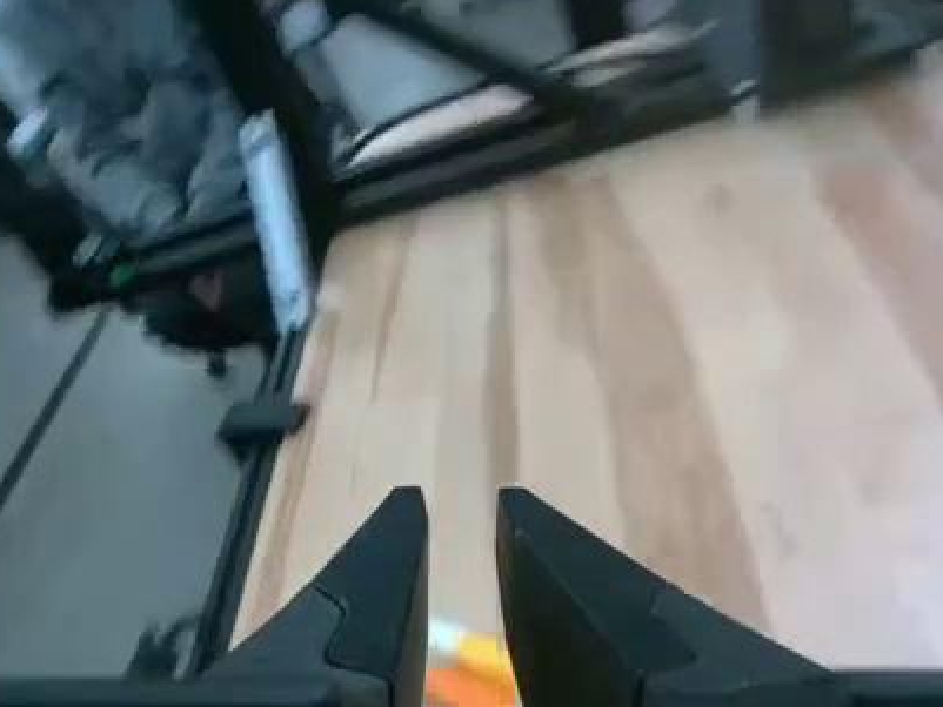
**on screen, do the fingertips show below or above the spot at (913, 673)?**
Above.

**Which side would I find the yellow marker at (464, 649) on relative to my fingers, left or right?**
Right.

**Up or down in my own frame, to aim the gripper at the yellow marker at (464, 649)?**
Down.

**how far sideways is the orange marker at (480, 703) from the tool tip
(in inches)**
Right by 1.0 in.

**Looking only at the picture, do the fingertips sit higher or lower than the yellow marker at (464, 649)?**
Higher.

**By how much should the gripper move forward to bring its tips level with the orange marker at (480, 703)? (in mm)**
127 mm.

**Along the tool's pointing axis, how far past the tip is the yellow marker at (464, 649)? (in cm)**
14.8 cm.

